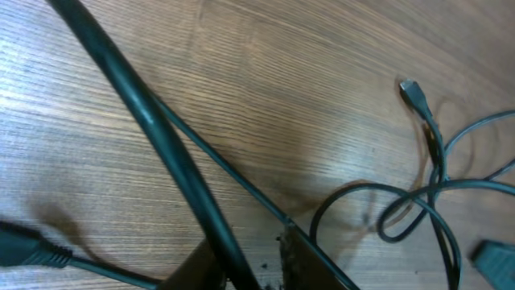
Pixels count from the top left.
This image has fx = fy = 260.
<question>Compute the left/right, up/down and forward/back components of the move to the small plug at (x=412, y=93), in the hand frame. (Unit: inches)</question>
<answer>right by 5.9 inches, up by 0.3 inches, forward by 6.9 inches</answer>
